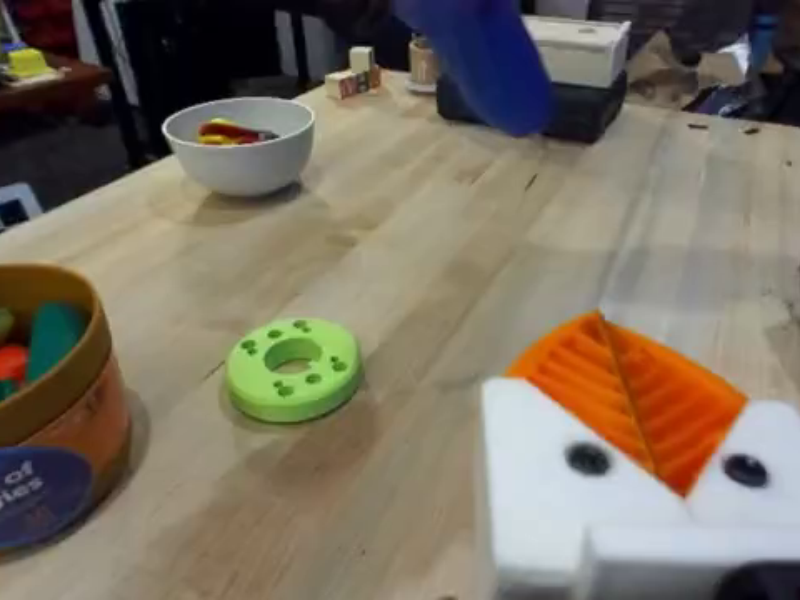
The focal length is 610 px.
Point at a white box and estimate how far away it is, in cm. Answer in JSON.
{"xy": [582, 47], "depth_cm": 76.0}
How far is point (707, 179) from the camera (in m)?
0.70
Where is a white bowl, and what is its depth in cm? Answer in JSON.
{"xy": [252, 169], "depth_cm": 59.1}
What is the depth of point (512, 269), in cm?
53.6
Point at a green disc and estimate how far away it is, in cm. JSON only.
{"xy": [294, 367], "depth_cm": 42.1}
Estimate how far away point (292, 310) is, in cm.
48.0
